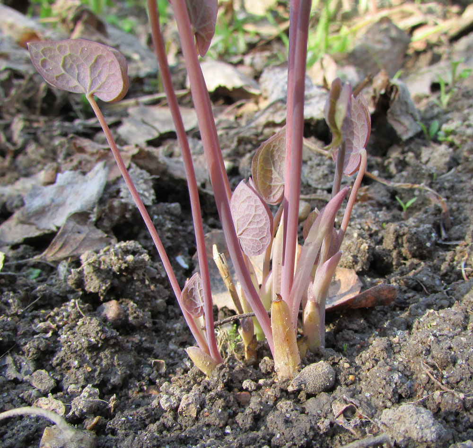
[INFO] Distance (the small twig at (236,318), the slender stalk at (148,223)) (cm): 4.6
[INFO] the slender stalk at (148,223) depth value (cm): 18.3
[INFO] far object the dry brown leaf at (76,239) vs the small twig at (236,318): dry brown leaf
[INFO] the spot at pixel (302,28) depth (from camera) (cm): 15.4
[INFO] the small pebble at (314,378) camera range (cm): 18.7
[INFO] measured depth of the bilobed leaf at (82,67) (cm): 17.4
